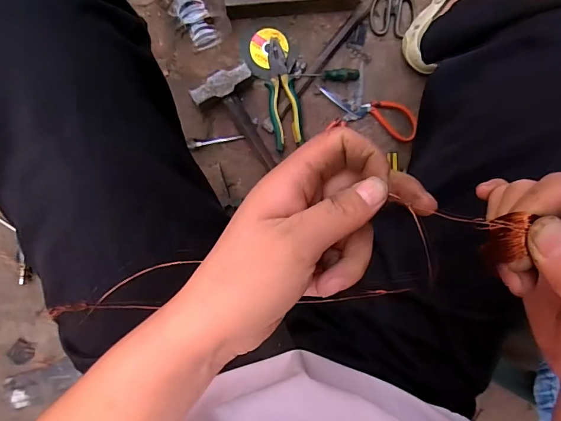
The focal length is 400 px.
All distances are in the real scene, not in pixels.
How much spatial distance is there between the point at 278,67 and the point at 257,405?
1.819 ft

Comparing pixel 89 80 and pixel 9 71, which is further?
pixel 89 80

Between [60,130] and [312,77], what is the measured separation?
52.5cm

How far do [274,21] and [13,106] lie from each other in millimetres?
550

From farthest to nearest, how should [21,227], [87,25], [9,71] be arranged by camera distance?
[21,227] → [87,25] → [9,71]

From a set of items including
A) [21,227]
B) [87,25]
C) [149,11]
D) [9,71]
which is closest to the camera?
[9,71]

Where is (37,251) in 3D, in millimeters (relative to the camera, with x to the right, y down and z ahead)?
(-178, 30, 292)

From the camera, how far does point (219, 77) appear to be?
0.658 metres

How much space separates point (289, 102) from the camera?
69.3 centimetres

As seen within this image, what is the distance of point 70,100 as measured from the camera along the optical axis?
0.252m

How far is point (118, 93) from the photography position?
27.5 centimetres

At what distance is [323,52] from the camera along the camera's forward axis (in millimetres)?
694

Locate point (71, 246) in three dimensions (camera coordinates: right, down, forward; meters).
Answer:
(-0.150, 0.026, 0.286)

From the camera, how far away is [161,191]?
30.4 cm

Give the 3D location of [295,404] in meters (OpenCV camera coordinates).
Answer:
(0.010, 0.133, 0.273)

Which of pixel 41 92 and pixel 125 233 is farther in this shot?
pixel 125 233

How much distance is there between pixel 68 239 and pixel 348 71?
0.556m

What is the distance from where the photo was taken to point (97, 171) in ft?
0.881

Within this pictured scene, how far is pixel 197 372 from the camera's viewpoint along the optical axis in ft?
0.670

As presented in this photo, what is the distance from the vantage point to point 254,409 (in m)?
0.271

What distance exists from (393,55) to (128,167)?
58.5 cm

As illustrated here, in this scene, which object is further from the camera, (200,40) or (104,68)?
(200,40)

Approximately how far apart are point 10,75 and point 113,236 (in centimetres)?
11.9
